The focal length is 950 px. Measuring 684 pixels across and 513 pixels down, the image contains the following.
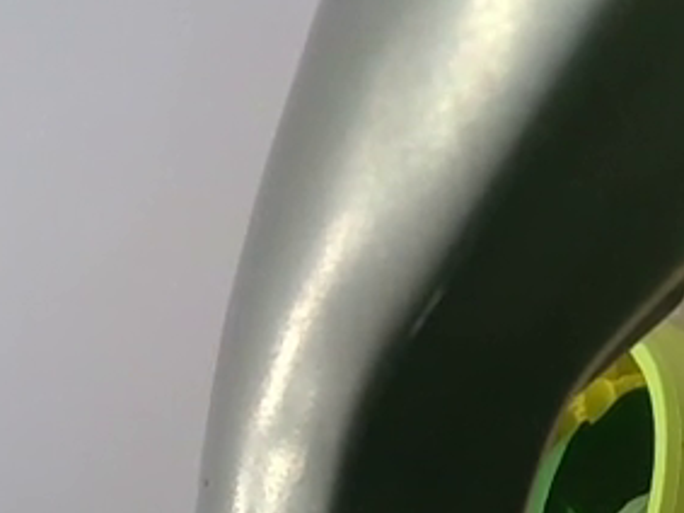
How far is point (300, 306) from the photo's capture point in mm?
61

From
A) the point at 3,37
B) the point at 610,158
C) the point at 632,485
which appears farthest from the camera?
the point at 3,37

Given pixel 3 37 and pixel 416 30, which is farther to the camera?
pixel 3 37

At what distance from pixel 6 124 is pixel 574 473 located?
0.42 metres

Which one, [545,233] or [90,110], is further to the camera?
[90,110]

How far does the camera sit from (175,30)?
0.62 metres

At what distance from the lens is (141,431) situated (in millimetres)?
637

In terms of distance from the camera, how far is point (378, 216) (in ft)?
0.19

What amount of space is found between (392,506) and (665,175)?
0.03 m

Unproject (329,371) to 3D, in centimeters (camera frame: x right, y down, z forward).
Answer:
(-0.1, 0.7, 6.0)

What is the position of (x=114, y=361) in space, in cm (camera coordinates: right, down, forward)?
(-15.2, 7.1, 63.3)

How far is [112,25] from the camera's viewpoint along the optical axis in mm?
620

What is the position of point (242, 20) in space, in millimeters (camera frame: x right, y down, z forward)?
(-62, -147, 627)

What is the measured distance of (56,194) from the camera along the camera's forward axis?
62.3 centimetres

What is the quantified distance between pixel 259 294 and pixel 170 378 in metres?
0.59

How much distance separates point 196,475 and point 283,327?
0.60 m

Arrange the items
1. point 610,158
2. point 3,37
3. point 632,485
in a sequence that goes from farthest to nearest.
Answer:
point 3,37 > point 632,485 > point 610,158

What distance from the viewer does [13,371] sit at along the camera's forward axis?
62.7 centimetres

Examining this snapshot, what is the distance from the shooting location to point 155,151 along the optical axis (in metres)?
0.63

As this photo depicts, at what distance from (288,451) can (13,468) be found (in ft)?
2.05

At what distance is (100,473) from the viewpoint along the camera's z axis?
2.089ft

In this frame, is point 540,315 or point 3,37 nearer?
point 540,315
